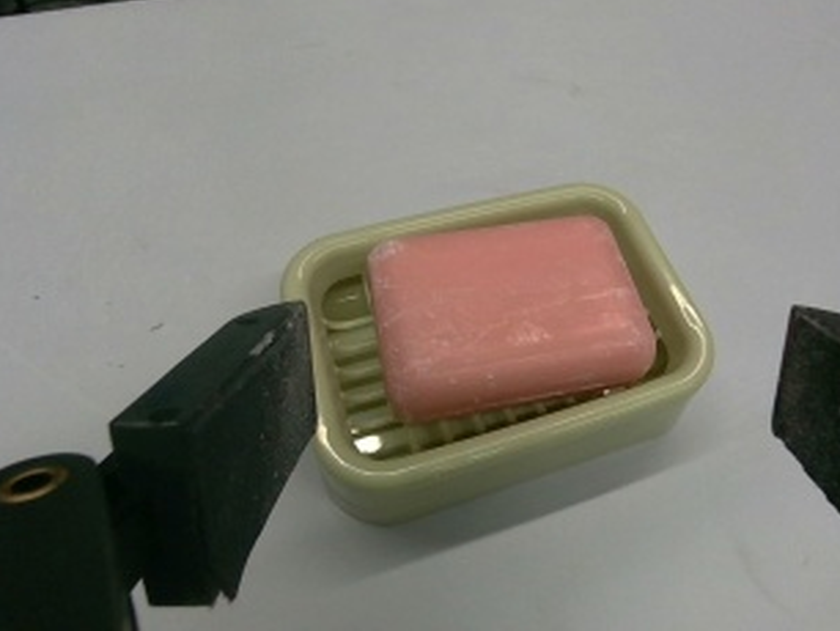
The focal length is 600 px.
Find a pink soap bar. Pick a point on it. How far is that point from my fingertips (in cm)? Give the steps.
Where the fingertips would meet: at (536, 341), depth ≈ 11.4 cm
Pink soap bar: at (509, 308), depth ≈ 16.5 cm
Ahead = object depth - fingertip depth = 16.5 - 11.4 = 5.1 cm
Right of the fingertips ≈ -0.3 cm
Down from the fingertips ≈ -0.6 cm
Straight-line distance = √(ahead² + right² + down²) = √(5.1² + (-0.3)² + (-0.6)²) = 5.1 cm
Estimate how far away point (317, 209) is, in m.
0.234
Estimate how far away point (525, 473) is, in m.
0.178
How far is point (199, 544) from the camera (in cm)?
6.6
